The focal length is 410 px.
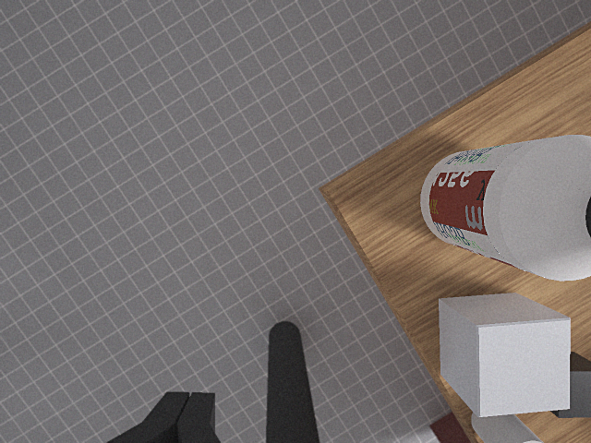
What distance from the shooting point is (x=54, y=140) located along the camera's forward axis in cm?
106.9

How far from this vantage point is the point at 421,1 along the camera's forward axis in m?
1.085

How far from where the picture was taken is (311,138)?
110.4 centimetres

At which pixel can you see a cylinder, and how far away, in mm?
(502, 429), 249 mm

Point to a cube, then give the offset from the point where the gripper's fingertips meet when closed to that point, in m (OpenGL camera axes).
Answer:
(505, 353), offset (0.149, 0.000, -0.075)

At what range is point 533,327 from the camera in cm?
21.9

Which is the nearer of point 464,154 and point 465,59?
point 464,154

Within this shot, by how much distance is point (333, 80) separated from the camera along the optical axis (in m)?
1.092

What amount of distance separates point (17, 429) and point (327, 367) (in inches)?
34.60

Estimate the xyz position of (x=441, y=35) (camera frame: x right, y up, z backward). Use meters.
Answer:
(0.391, 0.497, -1.096)

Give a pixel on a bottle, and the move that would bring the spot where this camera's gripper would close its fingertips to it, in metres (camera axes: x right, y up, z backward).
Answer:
[517, 204], offset (0.125, 0.077, -0.020)

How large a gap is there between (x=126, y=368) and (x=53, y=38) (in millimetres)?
892

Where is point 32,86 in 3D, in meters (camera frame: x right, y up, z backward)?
(-0.674, 0.347, -1.053)

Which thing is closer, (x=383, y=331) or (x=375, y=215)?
(x=375, y=215)

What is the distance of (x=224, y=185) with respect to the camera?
43.46 inches

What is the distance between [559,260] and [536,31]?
1214mm

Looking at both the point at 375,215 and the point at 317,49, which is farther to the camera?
the point at 317,49

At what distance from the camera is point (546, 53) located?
0.258m

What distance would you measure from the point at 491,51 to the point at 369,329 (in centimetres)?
83.3

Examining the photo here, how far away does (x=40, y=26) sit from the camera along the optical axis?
104.0 centimetres
